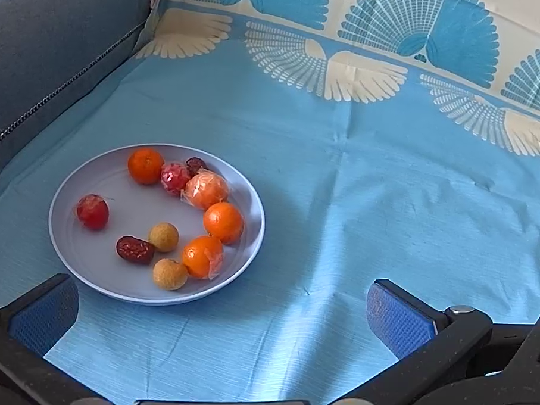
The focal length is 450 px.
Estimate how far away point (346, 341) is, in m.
0.34
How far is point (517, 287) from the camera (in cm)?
38.3
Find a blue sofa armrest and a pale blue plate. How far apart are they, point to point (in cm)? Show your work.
Blue sofa armrest: at (0, 62), depth ≈ 42.2 cm
Pale blue plate: at (75, 253), depth ≈ 38.1 cm
Offset across the image ≈ 21.6 cm
Depth offset = 42.2 - 38.1 = 4.1 cm
Distance = √(offset across the image² + depth offset²) = √(21.6² + 4.1²) = 22.0 cm
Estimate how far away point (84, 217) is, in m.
0.40
